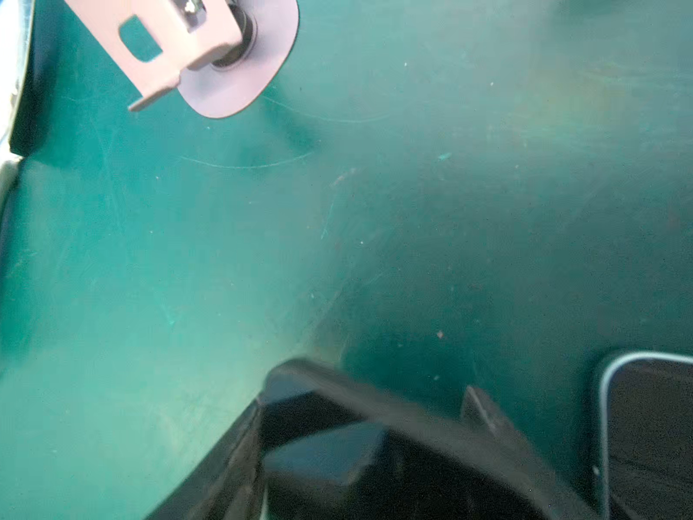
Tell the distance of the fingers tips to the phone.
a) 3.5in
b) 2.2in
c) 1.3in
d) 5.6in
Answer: a)
